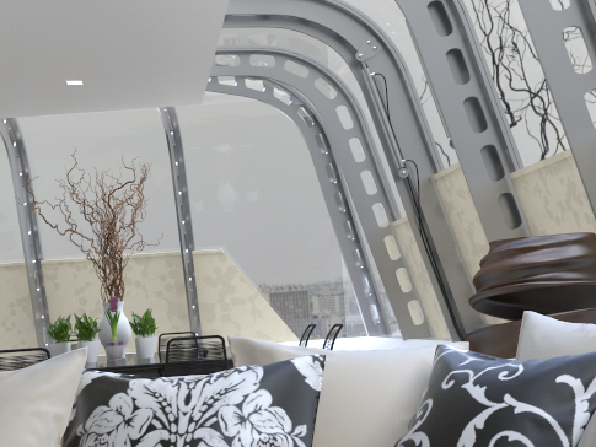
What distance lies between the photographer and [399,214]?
30.1 ft

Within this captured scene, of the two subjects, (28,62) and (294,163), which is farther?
(294,163)

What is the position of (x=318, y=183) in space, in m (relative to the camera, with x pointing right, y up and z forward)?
(0.21, 0.40, 10.98)

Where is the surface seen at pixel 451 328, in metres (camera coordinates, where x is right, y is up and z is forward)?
(1.10, -0.75, 7.72)

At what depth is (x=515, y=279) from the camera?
3.81 meters

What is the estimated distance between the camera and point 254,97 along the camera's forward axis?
401 inches

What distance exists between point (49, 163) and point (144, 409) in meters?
9.19

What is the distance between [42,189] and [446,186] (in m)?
5.23

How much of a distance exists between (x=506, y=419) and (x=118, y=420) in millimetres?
806

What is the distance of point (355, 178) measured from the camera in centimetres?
930

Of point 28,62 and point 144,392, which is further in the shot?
point 28,62

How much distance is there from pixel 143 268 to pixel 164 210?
0.63 meters

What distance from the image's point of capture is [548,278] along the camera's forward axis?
12.3ft

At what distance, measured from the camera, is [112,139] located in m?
11.0

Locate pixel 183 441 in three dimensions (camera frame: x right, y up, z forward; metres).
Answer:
(-0.23, -0.44, 2.22)

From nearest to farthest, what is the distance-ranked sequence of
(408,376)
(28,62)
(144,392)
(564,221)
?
(144,392)
(408,376)
(564,221)
(28,62)

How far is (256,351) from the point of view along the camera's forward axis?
2.58 meters

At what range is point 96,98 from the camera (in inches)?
365

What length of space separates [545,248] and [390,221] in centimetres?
551

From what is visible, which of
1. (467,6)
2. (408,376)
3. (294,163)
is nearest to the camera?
(408,376)

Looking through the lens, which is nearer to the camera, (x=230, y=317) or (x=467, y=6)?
(x=467, y=6)

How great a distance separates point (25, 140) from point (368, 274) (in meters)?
3.65

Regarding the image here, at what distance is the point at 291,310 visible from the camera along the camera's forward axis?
11.3 meters
